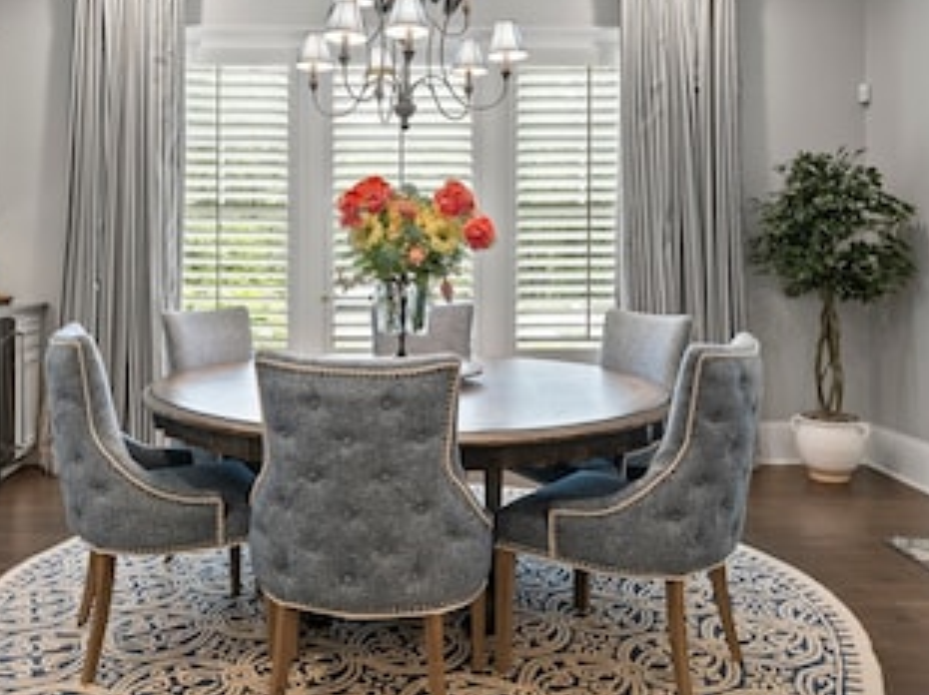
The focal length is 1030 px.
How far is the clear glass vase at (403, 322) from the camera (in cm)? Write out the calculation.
Endpoints: (396, 278), (396, 356)
Physical size ≈ 25.4 cm
Size in the image = 356 − 278 = 78 px
Depth = focal length × physical size ÷ size in the image = 1030 × 25.4 ÷ 78 = 335.4 cm
